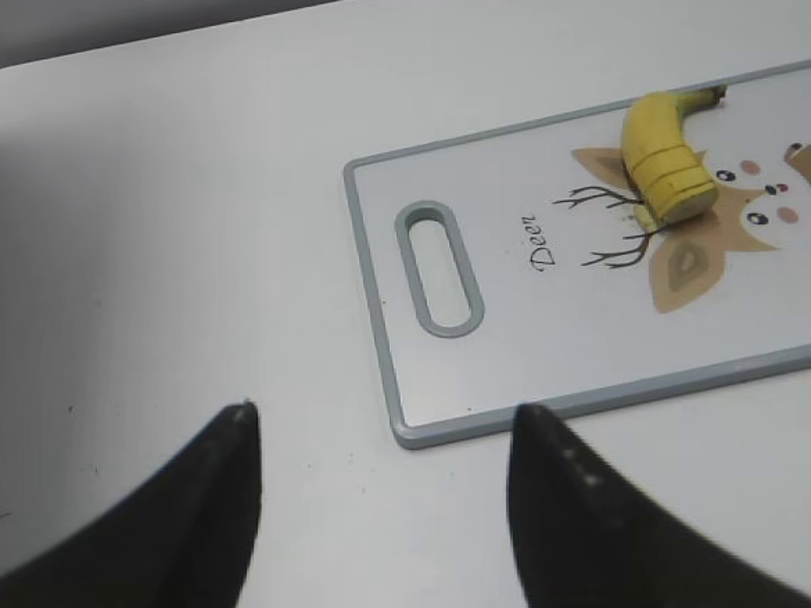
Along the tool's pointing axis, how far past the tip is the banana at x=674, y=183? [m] around 0.30 metres
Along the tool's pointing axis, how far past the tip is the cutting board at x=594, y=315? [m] around 0.26 metres
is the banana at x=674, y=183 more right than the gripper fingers yes
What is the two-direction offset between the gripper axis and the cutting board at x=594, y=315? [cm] 12 centimetres to the right, 8 centimetres down
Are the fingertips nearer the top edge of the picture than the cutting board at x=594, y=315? no
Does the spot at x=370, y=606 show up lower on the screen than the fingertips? yes
